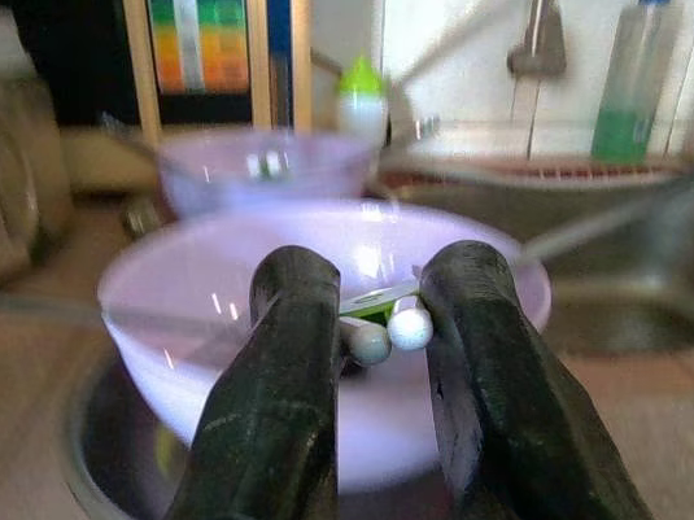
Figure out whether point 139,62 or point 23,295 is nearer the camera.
That would be point 23,295.
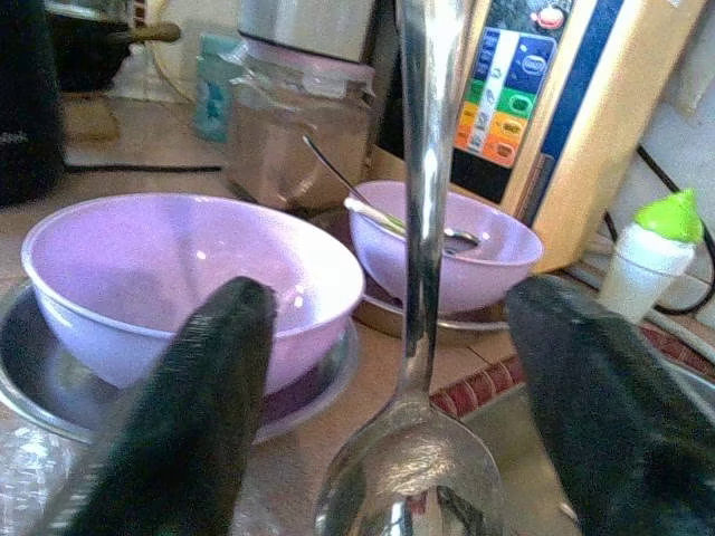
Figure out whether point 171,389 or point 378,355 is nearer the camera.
That would be point 171,389.
